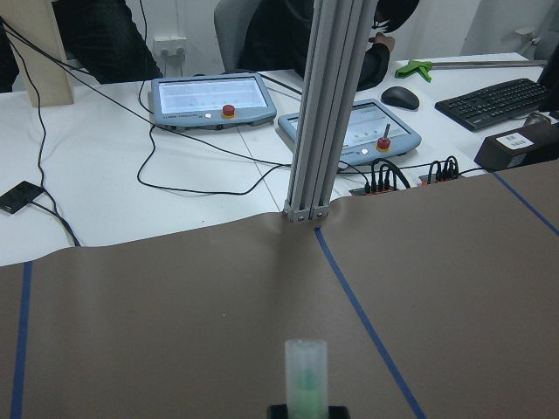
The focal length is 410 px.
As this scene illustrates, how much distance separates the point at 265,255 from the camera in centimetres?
58.4

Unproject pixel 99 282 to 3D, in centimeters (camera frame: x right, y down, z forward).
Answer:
(-23.5, 9.3, 52.7)

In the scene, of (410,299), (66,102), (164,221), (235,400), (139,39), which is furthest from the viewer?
(139,39)

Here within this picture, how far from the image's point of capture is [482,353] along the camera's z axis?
50.3cm

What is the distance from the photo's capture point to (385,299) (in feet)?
1.799

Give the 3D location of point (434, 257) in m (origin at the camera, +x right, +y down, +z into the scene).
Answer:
(0.233, 0.070, 0.611)

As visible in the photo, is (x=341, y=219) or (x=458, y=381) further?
(x=341, y=219)

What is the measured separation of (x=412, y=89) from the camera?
48.81 inches

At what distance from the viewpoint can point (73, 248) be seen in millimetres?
562

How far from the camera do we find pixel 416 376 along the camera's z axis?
1.556 feet

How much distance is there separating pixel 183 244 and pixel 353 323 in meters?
0.260

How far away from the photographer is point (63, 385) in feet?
1.418

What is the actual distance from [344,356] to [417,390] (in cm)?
8.8

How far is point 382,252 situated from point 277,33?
91.6cm

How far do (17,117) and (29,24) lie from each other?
0.218m

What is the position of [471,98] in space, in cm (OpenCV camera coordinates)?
(56.6, -33.4, 119.7)

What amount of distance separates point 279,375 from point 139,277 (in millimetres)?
226

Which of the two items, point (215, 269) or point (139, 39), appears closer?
point (215, 269)

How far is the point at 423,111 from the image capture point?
1.145 meters

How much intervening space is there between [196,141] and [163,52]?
1.574m

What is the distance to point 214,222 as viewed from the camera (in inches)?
30.40

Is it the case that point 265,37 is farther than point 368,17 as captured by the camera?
Yes

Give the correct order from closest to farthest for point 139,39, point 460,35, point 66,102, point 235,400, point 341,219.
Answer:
point 235,400, point 341,219, point 66,102, point 139,39, point 460,35
